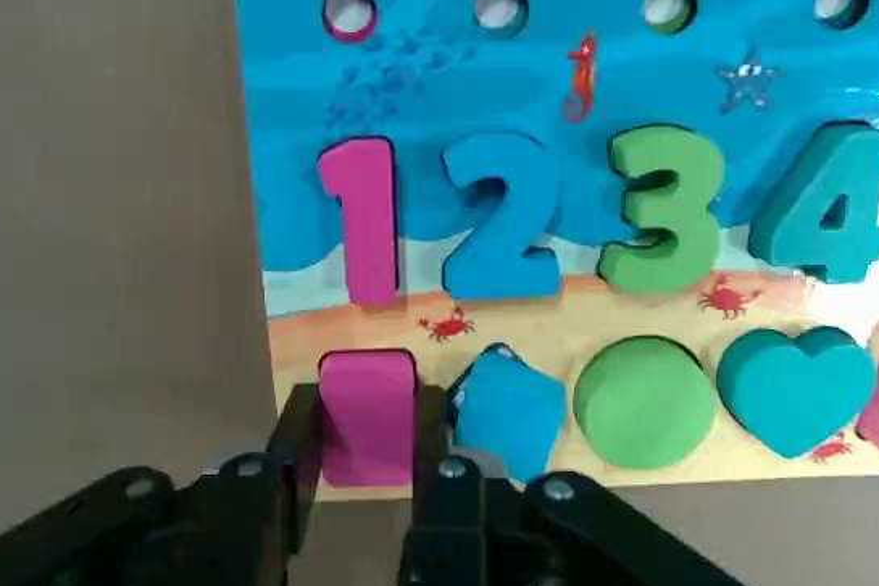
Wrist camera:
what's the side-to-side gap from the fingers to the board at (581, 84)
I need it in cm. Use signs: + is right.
4.7
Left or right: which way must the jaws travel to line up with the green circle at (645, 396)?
right
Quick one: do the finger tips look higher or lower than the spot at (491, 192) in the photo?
lower
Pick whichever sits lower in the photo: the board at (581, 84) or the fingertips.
the fingertips
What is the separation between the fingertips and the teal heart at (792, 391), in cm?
10.6
